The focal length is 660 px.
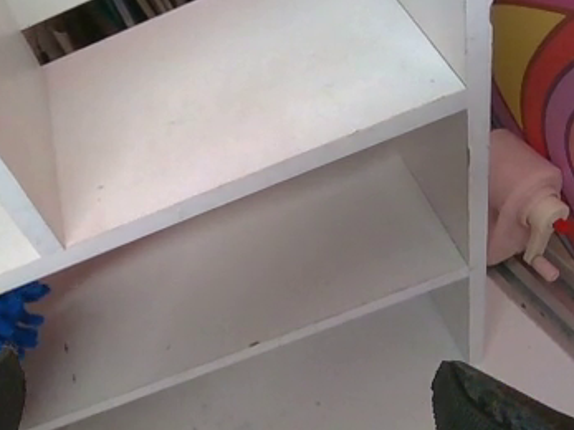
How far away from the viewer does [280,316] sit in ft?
1.248

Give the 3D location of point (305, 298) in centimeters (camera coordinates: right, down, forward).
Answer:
(1.0, 4.9, 38.5)

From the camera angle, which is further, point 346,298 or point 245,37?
point 346,298

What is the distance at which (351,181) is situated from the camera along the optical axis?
0.434m

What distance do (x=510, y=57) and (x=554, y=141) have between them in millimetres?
66

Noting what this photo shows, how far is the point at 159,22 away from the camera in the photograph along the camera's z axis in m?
0.372

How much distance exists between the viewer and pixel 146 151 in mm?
306

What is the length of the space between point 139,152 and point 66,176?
0.037 m

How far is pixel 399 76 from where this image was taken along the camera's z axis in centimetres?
29.6

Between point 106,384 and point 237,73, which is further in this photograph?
point 106,384

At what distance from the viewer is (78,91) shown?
35.0 centimetres

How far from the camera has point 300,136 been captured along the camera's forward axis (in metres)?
0.287

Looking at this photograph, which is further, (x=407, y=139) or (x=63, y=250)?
(x=407, y=139)

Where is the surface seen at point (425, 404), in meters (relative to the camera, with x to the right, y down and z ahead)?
(0.097, 0.132, 0.452)

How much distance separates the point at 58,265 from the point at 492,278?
34.5cm

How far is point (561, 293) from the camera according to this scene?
1.692ft

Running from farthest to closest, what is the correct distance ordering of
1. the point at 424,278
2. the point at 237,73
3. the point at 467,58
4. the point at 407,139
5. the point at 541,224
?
the point at 541,224
the point at 407,139
the point at 424,278
the point at 237,73
the point at 467,58

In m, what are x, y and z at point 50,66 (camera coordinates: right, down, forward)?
(-0.133, -0.083, 0.370)

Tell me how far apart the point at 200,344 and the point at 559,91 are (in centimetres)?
28.0

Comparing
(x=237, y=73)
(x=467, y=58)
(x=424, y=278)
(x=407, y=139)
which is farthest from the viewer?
(x=407, y=139)

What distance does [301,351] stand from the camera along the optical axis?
1.645 ft

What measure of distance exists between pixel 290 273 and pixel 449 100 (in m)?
0.155

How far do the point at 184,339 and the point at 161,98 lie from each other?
0.471ft
